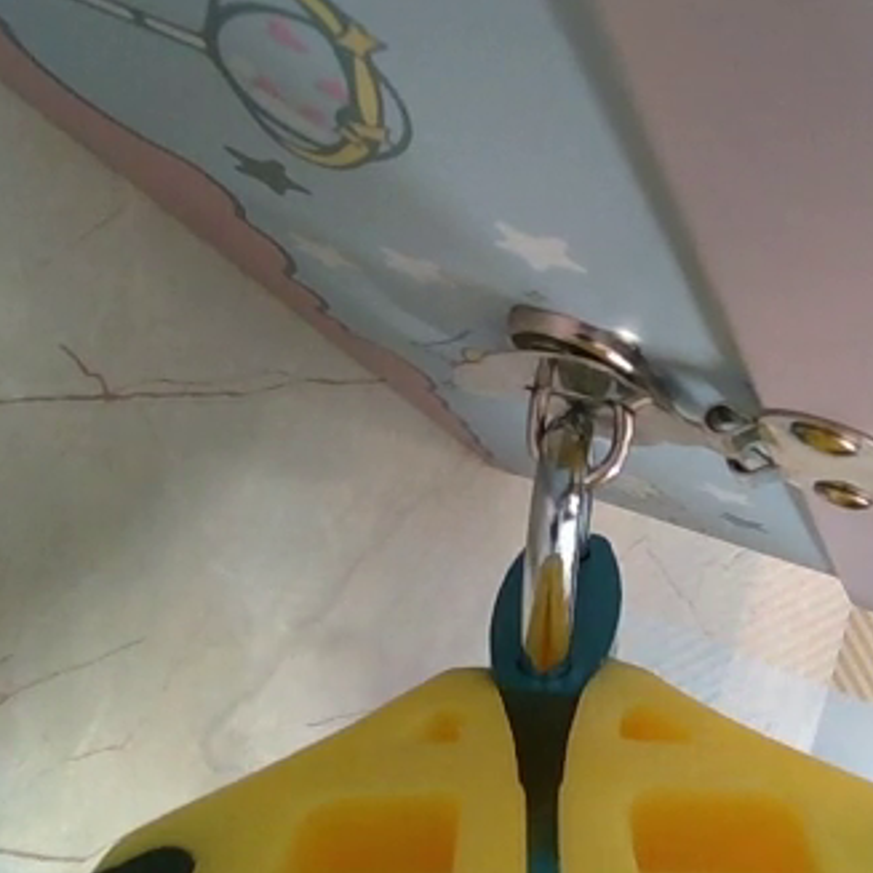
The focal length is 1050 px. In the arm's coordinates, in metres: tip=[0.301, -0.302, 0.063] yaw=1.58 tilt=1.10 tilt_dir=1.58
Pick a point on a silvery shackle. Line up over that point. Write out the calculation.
Silvery shackle: at (561, 495)
Spot straight below the gripper: (179, 594)
Gap right in the image ≈ 0.004 m
Gap up in the image ≈ 0.023 m
Image right, in the arm's axes = (cos(yaw), sin(yaw)) = (cos(1.58), sin(1.58)) = (-0.009, 1.000)
Image up, in the arm's axes = (-sin(yaw), cos(yaw)) = (-1.000, -0.009)
Move = gap right * image right + gap up * image up = 0.004 * (-0.009, 1.000) + 0.023 * (-1.000, -0.009) = (-0.023, 0.004) m
New position = tip + move = (0.301, -0.302) + (-0.023, 0.004) = (0.278, -0.298) m
Length of the move = sqrt((-0.023)^2 + 0.004^2) = 0.023 m
Already lined up (within 0.02 m)? 0.023 >= 0.02, so no
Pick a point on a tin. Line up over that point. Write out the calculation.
Tin: at (762, 14)
Spot straight below the gripper: (179, 594)
Gap right in the image ≈ -0.019 m (measured parallel to the ground, though from here the point appears right of the landing spot)
Gap up in the image ≈ 0.065 m
Image right, in the arm's axes = (cos(yaw), sin(yaw)) = (cos(1.58), sin(1.58)) = (-0.009, 1.000)
Image up, in the arm's axes = (-sin(yaw), cos(yaw)) = (-1.000, -0.009)
Move = gap right * image right + gap up * image up = -0.019 * (-0.009, 1.000) + 0.065 * (-1.000, -0.009) = (-0.065, -0.020) m
New position = tip + move = (0.301, -0.302) + (-0.065, -0.020) = (0.236, -0.322) m
Length of the move = sqrt((-0.065)^2 + (-0.020)^2) = 0.068 m
Already lined up (within 0.02 m)? 0.068 >= 0.02, so no
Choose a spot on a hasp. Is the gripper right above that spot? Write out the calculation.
Hasp: at (591, 351)
Spot straight below the gripper: (179, 594)
Gap right in the image ≈ 0.005 m
Gap up in the image ≈ 0.036 m
Image right, in the arm's axes = (cos(yaw), sin(yaw)) = (cos(1.58), sin(1.58)) = (-0.009, 1.000)
Image up, in the arm's axes = (-sin(yaw), cos(yaw)) = (-1.000, -0.009)
Move = gap right * image right + gap up * image up = 0.005 * (-0.009, 1.000) + 0.036 * (-1.000, -0.009) = (-0.036, 0.005) m
New position = tip + move = (0.301, -0.302) + (-0.036, 0.005) = (0.265, -0.297) m
Length of the move = sqrt((-0.036)^2 + 0.005^2) = 0.036 m
Lined up (within 0.02 m)? 0.036 >= 0.02, so no
